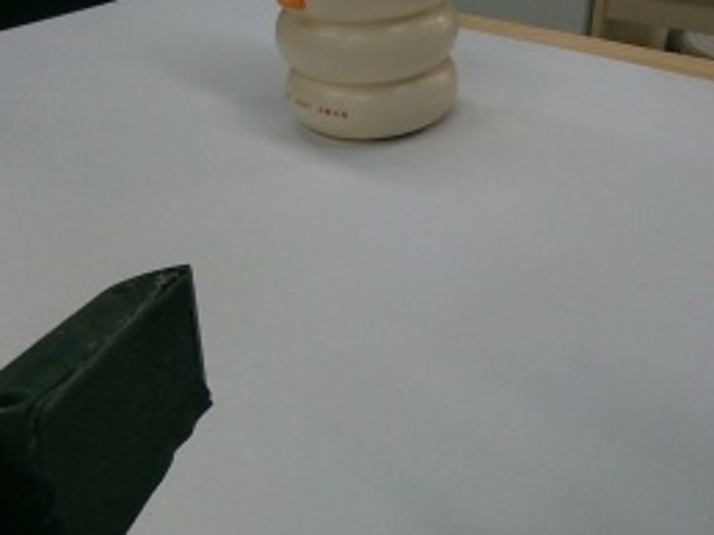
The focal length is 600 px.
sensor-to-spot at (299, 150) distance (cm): 33.7
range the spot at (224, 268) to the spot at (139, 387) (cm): 18.4
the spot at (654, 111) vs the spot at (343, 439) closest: spot at (343, 439)
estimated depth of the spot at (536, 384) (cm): 19.4
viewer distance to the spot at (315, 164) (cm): 32.4
